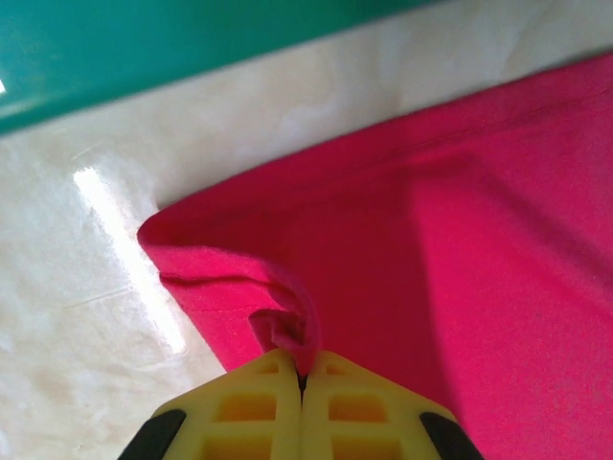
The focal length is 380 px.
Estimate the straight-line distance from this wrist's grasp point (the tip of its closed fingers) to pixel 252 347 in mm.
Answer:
65

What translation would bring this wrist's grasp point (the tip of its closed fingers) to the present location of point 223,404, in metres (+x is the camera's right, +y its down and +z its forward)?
(-0.015, -0.003, -0.024)

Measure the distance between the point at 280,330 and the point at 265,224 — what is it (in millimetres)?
57

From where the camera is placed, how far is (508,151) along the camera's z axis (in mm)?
139

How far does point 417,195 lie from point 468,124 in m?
0.031

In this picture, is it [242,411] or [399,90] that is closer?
[242,411]

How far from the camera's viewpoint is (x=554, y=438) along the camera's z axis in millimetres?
212

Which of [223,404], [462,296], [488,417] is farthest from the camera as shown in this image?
[488,417]

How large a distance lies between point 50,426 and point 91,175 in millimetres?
141

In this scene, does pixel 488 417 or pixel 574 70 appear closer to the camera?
pixel 574 70

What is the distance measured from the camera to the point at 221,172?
0.446 feet

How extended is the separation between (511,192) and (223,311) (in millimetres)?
122

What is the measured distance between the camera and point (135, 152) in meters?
0.130

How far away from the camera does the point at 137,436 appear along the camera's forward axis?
0.188 ft

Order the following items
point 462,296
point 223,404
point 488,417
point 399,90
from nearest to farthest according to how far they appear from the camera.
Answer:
point 223,404 → point 399,90 → point 462,296 → point 488,417

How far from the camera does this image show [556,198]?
0.489 ft

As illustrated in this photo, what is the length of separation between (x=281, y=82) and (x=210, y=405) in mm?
99

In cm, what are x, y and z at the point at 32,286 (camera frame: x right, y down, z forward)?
(-10.8, 2.1, 15.1)

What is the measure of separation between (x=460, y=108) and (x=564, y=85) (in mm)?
37

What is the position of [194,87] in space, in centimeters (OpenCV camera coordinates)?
(-3.4, -4.7, 12.2)

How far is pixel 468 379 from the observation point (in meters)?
0.189

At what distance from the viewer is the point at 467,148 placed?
0.451ft

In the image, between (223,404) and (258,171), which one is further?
(258,171)

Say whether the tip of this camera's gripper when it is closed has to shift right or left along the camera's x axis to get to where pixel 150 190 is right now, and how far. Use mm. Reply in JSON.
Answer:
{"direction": "left", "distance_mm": 55}

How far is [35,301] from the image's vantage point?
154 millimetres

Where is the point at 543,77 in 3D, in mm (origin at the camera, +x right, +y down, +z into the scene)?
(84, -54, 129)

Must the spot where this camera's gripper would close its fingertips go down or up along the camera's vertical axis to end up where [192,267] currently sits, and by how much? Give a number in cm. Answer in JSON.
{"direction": "up", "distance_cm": 2.1}
